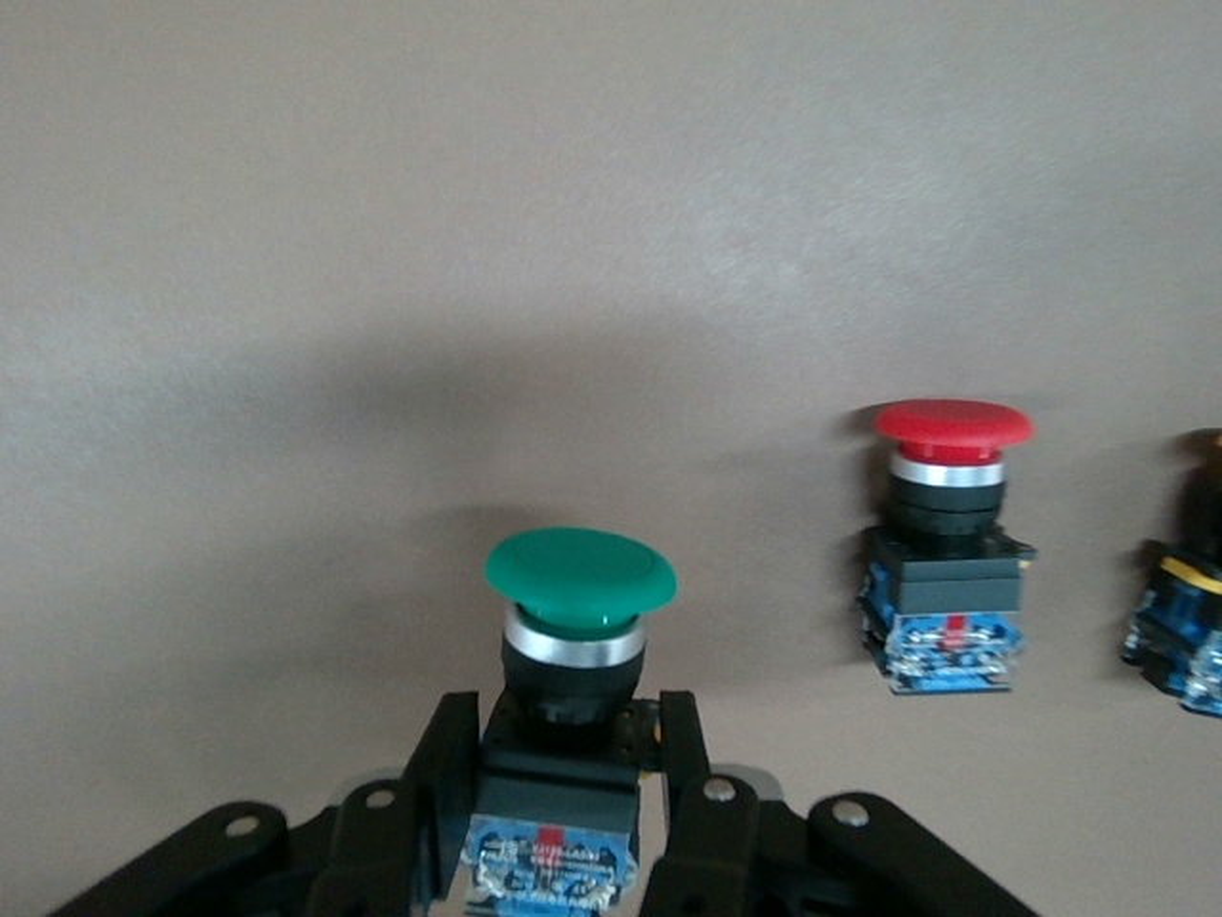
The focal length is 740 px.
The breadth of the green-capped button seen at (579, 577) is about 3.6 centimetres.
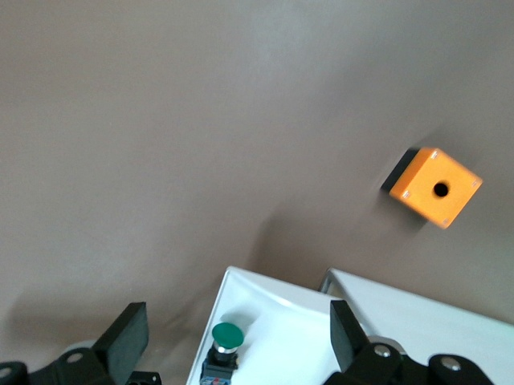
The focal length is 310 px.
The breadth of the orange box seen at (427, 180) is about 9.7 centimetres.
